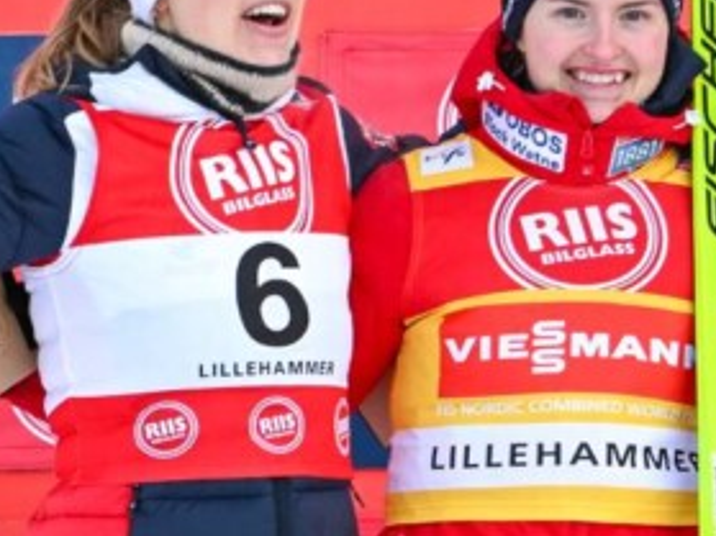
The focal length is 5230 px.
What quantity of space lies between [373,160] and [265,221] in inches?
14.5

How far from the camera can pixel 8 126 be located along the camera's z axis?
6412mm

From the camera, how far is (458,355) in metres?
6.33

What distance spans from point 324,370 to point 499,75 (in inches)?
17.5

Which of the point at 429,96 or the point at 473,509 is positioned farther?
the point at 429,96

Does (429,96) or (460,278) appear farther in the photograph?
(429,96)

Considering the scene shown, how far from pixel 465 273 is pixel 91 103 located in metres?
0.52

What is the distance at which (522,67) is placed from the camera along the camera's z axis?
21.7 feet

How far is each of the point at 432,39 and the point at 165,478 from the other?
9.61 feet

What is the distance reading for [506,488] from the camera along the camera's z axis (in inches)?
245

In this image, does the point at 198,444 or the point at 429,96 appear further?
the point at 429,96

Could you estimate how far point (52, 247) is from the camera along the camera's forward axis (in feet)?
20.7

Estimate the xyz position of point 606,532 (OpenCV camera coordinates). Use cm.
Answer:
(29, 31, 620)

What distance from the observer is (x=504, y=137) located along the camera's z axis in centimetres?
644

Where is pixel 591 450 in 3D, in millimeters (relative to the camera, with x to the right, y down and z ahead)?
(278, 217, 6226)

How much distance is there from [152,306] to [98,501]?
245 millimetres

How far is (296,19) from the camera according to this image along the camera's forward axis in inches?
262

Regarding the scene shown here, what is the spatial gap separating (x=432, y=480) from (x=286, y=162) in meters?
0.46

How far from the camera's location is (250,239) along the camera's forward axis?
6371 millimetres

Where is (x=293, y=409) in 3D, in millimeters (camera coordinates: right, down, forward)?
(-77, 170, 6330)

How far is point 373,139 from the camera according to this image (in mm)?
6855
